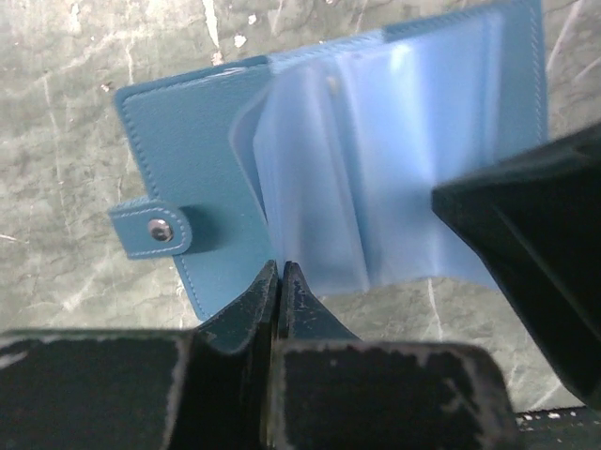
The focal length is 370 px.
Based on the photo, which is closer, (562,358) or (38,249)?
(562,358)

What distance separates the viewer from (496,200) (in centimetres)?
10.6

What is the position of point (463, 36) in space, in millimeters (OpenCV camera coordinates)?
(60, -70, 134)

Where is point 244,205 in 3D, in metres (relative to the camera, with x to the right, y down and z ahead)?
(-0.022, -0.009, 0.146)

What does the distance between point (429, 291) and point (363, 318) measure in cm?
3.3

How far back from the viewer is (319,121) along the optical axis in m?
0.14

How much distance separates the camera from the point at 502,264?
113 mm

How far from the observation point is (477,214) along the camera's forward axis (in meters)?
0.12

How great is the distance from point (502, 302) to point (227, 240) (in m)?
0.13

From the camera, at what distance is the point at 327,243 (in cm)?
15.1

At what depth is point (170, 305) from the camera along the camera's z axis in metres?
0.17

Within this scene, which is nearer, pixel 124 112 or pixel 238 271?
pixel 124 112

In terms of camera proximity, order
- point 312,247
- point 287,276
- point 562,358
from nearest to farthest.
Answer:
point 562,358 < point 287,276 < point 312,247

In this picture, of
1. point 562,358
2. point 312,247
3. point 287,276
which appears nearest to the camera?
point 562,358

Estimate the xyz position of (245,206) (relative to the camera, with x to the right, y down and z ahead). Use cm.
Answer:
(-2.1, -0.8, 14.6)

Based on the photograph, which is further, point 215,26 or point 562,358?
point 215,26

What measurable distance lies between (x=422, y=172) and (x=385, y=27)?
5.5cm

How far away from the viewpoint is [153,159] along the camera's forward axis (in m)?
0.14

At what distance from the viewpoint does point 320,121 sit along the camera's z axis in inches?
5.41

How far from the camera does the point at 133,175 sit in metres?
0.15

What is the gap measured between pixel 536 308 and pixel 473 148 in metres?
0.07

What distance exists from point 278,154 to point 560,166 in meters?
0.09

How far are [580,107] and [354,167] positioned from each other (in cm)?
9.6
